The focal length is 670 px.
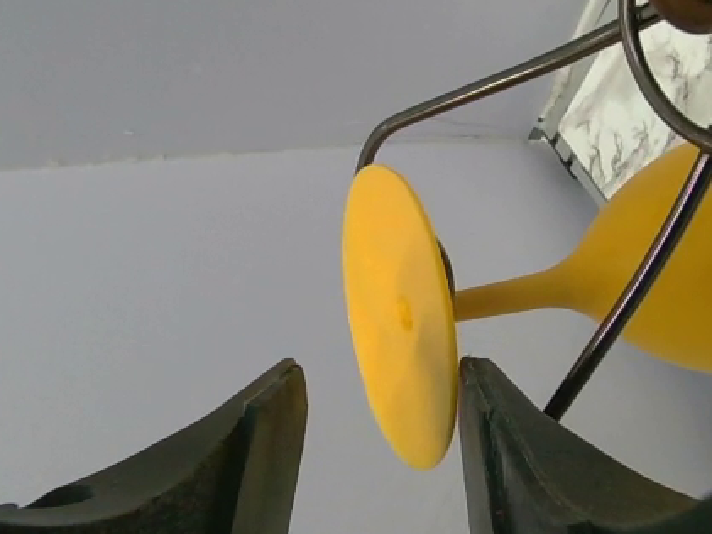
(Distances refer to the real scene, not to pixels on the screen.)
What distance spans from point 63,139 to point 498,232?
0.344 m

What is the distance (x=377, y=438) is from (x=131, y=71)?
30.3cm

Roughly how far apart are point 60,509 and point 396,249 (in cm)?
10.3

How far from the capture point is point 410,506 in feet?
1.286

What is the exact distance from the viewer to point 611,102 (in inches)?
21.16

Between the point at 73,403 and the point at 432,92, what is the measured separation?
379 millimetres

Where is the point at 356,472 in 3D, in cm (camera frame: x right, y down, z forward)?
(0.1, 12.5, 39.9)

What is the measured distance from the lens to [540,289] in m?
0.166

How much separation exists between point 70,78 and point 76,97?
0.050 ft

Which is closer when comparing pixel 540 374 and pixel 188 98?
pixel 540 374

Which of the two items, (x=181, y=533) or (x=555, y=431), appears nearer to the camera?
(x=181, y=533)

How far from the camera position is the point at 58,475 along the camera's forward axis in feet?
1.200

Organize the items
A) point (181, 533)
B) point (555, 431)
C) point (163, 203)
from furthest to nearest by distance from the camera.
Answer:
point (163, 203) → point (555, 431) → point (181, 533)

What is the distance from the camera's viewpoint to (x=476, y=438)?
116 millimetres

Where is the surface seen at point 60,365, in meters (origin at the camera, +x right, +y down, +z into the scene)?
(-0.175, 0.059, 0.407)

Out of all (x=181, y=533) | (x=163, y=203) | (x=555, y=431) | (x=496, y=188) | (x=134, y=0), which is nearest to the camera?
(x=181, y=533)

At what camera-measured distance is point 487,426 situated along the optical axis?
0.103 m

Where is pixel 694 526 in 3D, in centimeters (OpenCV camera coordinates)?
(1.9, 1.5, 3.5)

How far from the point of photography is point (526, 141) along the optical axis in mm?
660

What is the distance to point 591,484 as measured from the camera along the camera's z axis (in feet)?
0.248

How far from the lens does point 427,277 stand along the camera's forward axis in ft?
0.477

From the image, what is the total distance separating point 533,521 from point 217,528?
0.039 m

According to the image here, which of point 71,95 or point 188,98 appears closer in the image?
point 71,95
